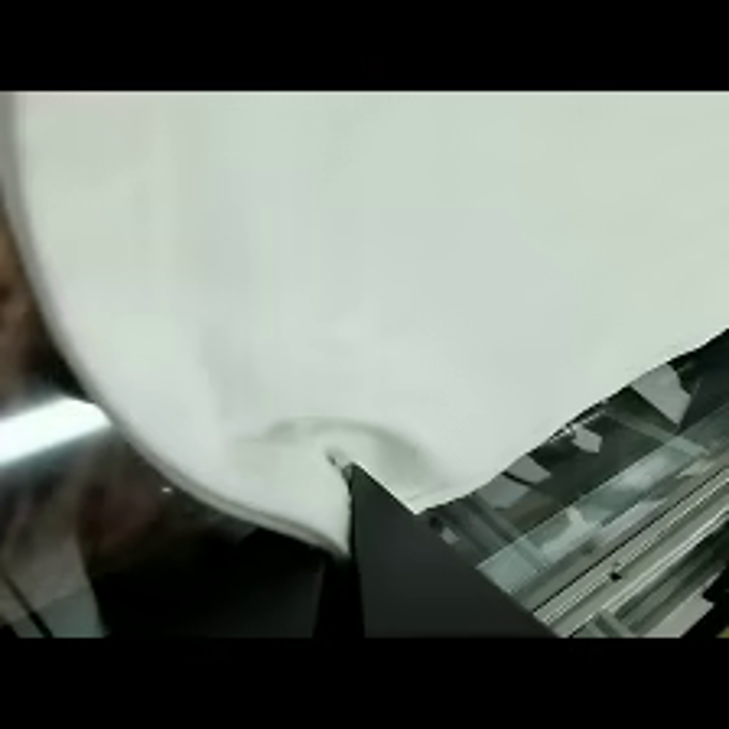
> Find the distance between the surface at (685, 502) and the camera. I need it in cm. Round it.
47 centimetres.
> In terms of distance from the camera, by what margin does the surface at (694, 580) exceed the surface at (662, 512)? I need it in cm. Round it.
13 centimetres.
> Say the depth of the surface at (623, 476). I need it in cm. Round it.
35 centimetres.
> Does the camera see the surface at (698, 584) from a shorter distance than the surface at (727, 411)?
No.
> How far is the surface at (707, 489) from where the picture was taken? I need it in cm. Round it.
48 centimetres.
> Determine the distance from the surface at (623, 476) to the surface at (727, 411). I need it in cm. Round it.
8 centimetres.
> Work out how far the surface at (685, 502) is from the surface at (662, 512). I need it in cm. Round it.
2 centimetres.
